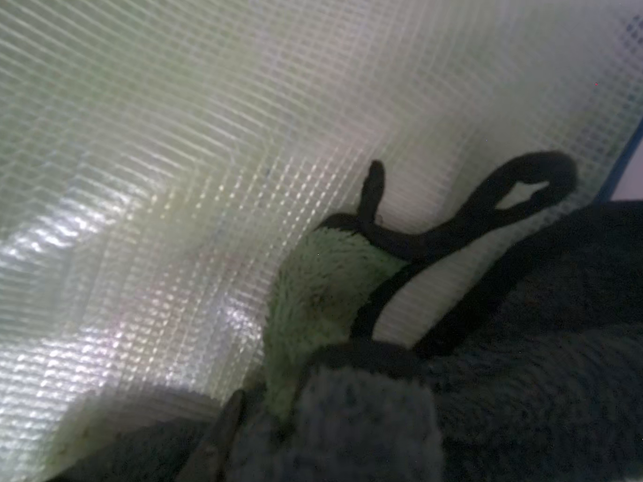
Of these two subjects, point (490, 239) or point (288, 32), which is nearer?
point (288, 32)

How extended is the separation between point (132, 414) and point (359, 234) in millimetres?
86

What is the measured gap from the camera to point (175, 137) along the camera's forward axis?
0.084 m

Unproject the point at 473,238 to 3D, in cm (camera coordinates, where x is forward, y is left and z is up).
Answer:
(10.7, -4.9, 0.1)

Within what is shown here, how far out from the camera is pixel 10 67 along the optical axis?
0.238 feet

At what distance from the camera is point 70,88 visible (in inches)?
3.01

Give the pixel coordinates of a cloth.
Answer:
(556, 326)

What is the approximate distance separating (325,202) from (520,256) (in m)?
0.065

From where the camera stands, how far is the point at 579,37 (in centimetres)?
10.4

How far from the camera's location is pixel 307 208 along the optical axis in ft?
0.318

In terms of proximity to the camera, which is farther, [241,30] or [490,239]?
[490,239]

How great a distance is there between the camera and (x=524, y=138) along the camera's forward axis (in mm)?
106

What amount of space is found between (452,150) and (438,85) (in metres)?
0.019

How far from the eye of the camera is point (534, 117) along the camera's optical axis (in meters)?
0.106

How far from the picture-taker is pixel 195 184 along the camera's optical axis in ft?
0.285

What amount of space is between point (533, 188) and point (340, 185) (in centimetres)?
6.1

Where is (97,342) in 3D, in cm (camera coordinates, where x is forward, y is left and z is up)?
(8.8, 6.5, -2.7)
